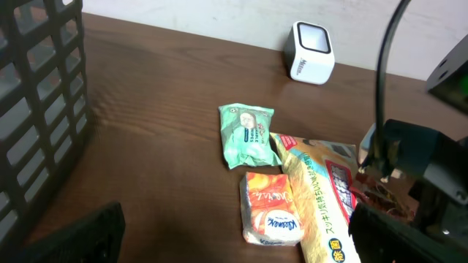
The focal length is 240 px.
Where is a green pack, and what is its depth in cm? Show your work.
Pixel: (246, 120)
Edges: (221, 139), (268, 132)
Apparent span = sqrt((268 - 221)**2 + (139 - 132)**2) = 48 px
Real span ~ 6.2 cm
Distance from the camera = focal length * real span / apparent span = 240 * 6.2 / 48 = 31.0 cm
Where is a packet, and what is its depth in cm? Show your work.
Pixel: (268, 210)
Edges: (270, 175), (272, 244)
Apparent span = sqrt((272 - 270)**2 + (244 - 175)**2) = 69 px
Real span ~ 7.1 cm
Distance from the camera = focal length * real span / apparent span = 240 * 7.1 / 69 = 24.7 cm
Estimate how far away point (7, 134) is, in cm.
13.5
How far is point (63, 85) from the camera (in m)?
0.180
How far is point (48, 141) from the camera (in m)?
0.178
